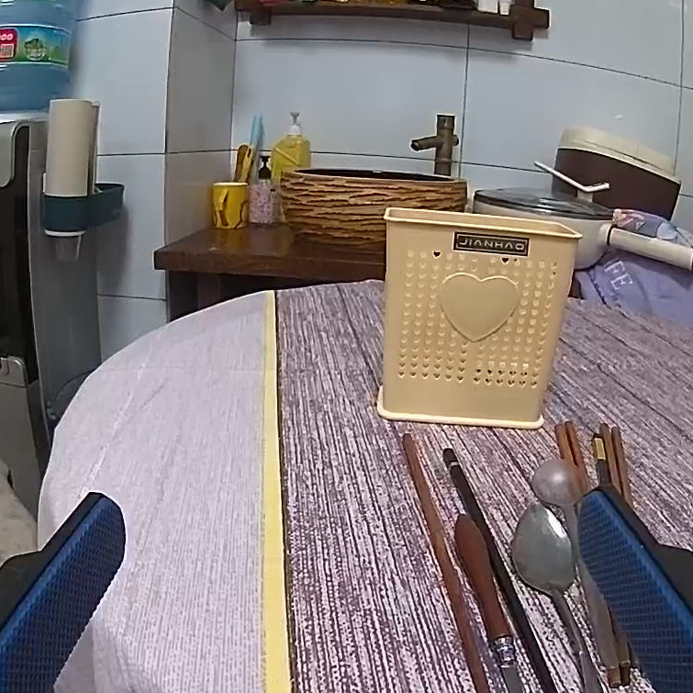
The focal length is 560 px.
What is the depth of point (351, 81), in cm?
132.6
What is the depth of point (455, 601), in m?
0.25
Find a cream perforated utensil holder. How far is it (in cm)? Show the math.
Pixel: (474, 287)
Edges: (385, 313), (559, 325)
Apparent size = √((559 - 385)² + (325 - 313)²) = 174 px
Physical size ≈ 13.0 cm
Depth = focal length · physical size / apparent size = 560 · 13.0 / 174 = 41.8 cm
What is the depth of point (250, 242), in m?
1.11
